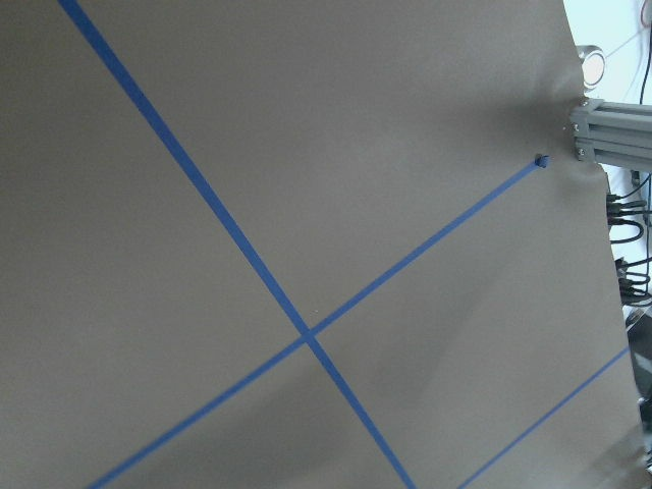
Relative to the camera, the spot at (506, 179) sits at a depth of 52.4 centimeters.
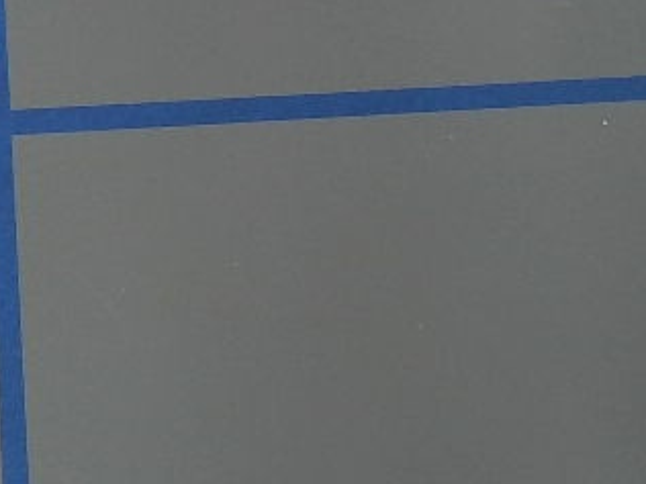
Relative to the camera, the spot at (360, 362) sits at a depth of 38.1 centimeters.
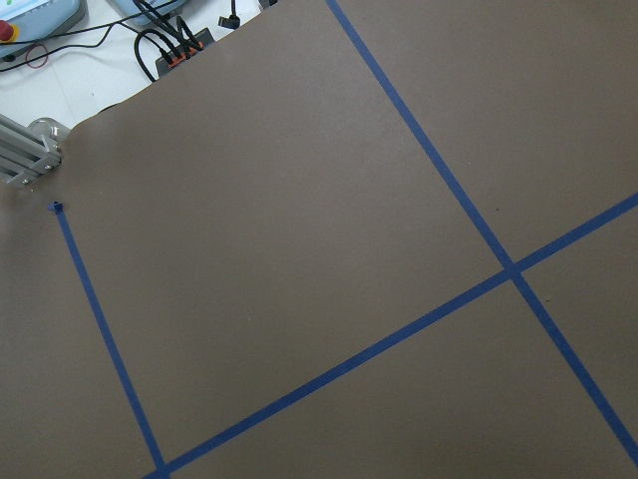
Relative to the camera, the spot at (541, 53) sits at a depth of 46.9 centimeters.
